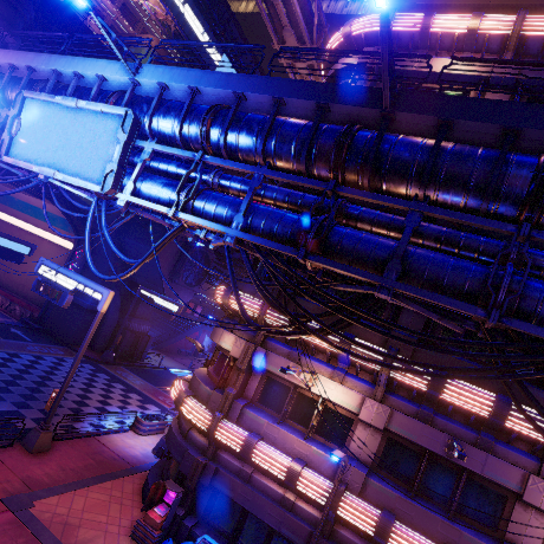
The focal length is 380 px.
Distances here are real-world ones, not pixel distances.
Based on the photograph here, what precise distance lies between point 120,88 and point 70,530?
1651 centimetres

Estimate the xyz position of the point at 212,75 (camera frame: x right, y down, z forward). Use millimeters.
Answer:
(-1989, -6645, 13071)

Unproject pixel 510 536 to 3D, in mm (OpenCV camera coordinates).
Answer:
(6974, 7727, 10590)

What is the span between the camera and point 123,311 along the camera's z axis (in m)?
38.3

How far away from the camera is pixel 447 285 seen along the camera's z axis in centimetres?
926

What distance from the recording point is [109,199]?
1650cm

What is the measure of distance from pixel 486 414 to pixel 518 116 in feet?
27.1

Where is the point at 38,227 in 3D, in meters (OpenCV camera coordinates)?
(-24.24, -4.56, 40.56)

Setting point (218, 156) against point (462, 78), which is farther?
point (462, 78)

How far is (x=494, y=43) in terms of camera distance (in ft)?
48.8

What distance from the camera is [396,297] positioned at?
9.62 metres

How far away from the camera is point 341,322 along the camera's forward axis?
1071cm

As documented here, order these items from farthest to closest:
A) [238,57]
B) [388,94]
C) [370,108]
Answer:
[238,57] > [370,108] > [388,94]

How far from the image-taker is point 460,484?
36.7 ft

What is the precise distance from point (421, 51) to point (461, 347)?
12672mm

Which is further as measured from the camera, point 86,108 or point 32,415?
point 32,415

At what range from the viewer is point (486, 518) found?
11149mm

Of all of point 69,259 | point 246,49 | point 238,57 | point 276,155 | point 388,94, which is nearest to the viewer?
point 388,94

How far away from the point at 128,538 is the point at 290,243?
11608 millimetres

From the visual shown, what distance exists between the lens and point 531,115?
8.60 meters

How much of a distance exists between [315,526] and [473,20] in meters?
19.7

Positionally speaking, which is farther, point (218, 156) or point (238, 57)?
point (238, 57)

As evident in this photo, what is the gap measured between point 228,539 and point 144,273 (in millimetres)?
27000
